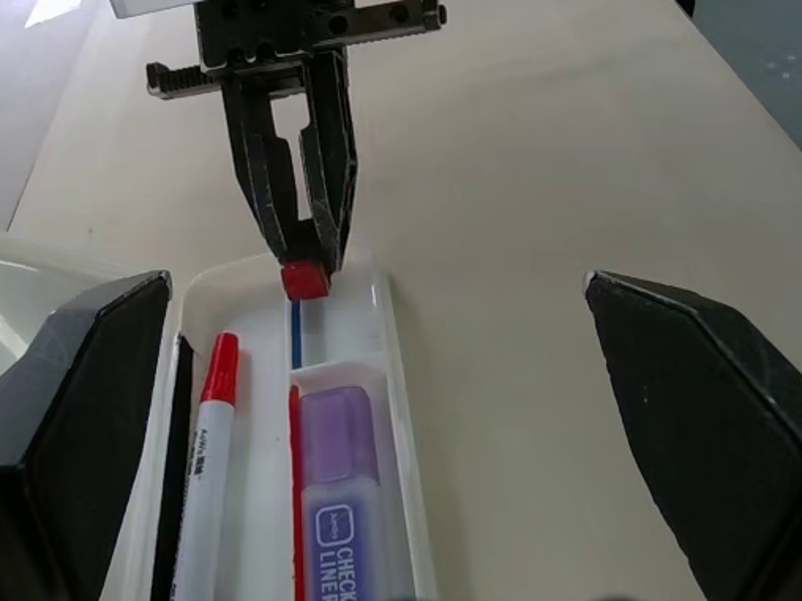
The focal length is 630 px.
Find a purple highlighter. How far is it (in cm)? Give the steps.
Position in the image: (340, 497)
Edges: (302, 508), (379, 504)
Size in pixels = √((379 − 302)² + (508 − 504)²) = 77 px
Physical size ≈ 2.4 cm
Distance = focal length × physical size / size in pixels = 630 × 2.4 / 77 = 19.6 cm
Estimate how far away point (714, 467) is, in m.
0.072
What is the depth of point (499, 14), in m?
0.358
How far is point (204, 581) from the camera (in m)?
0.199
